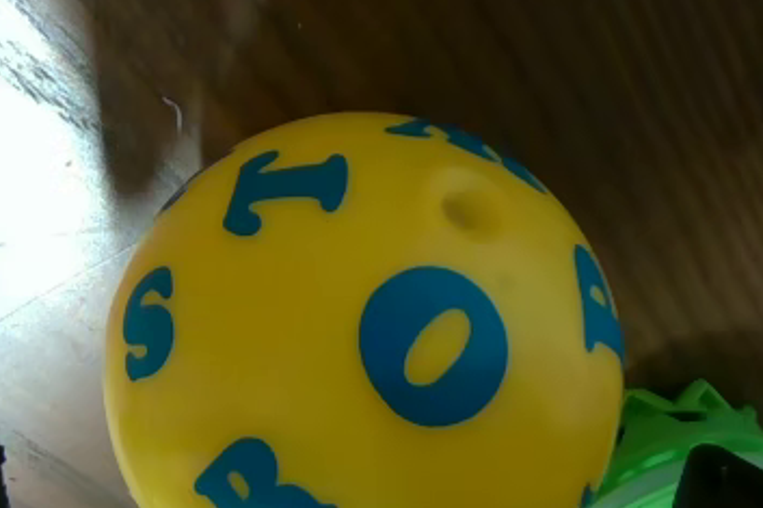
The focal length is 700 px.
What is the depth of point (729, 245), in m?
0.130
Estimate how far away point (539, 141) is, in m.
0.115
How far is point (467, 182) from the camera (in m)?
0.072
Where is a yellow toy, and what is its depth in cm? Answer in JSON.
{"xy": [366, 344], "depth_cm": 6.3}
